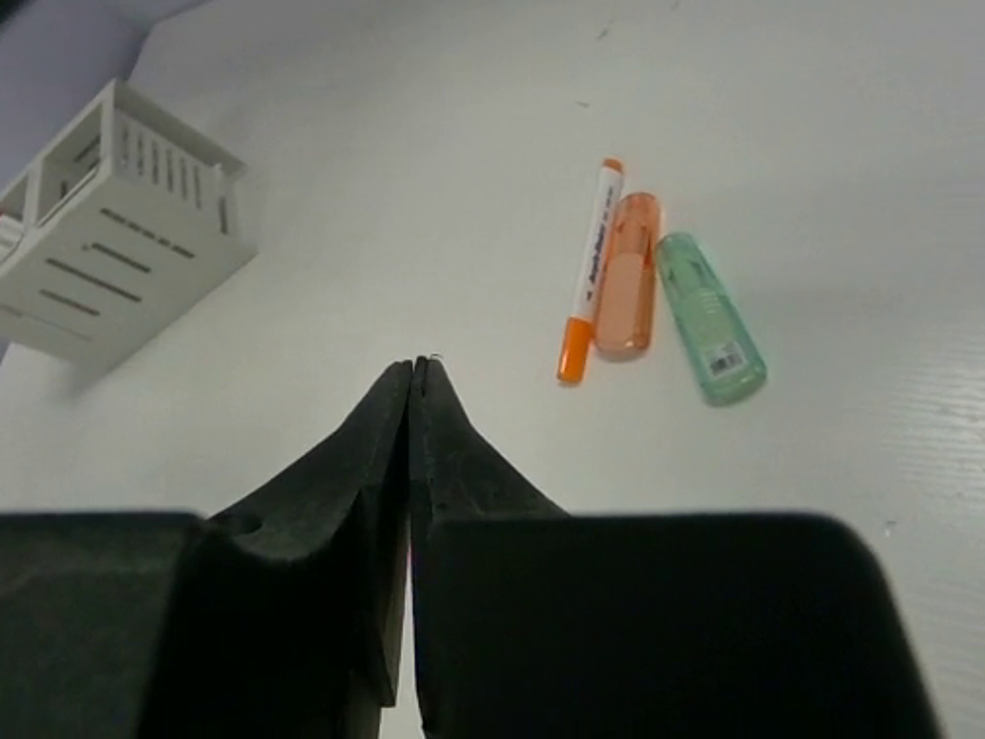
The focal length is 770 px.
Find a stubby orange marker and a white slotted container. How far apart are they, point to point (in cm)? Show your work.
Stubby orange marker: pixel (629, 275), depth ≈ 36.6 cm
White slotted container: pixel (108, 224), depth ≈ 53.7 cm
Gap across the image ≈ 32.5 cm
Depth gap = 53.7 - 36.6 = 17.1 cm
Straight-line distance = √(gap across the image² + depth gap²) = √(32.5² + 17.1²) = 36.7 cm
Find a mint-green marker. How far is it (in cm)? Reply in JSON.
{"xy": [709, 317], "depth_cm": 33.1}
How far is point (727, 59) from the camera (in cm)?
40.2
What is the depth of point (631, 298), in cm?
36.0
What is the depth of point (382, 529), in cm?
7.5
